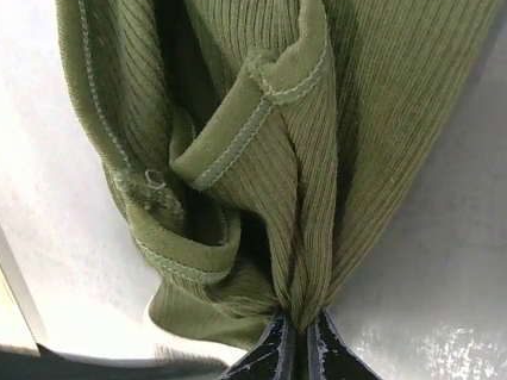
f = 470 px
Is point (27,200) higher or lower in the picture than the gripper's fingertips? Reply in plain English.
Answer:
Point (27,200) is higher in the picture.
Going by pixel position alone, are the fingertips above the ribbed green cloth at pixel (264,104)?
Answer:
No.
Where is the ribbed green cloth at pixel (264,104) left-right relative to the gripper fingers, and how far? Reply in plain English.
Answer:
Close to 0.7 cm left.
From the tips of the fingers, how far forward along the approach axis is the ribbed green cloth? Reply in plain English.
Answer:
0.6 cm in the pointing direction.
